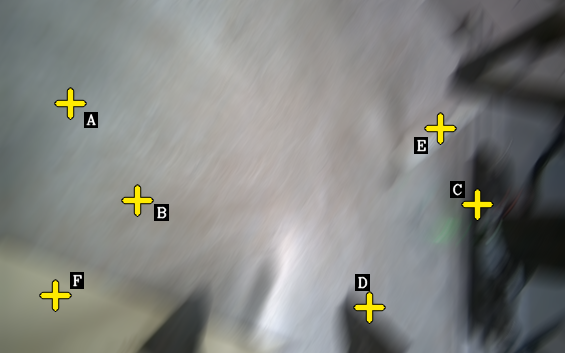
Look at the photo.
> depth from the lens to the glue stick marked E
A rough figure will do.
7 inches
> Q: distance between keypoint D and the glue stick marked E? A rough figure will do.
6 inches
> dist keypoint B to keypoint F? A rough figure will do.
2 inches
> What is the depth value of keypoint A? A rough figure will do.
4 inches
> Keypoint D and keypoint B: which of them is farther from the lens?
keypoint D
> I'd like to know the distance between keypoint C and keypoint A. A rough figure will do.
14 inches
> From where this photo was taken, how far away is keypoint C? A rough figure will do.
9 inches
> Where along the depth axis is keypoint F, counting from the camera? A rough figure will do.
3 inches
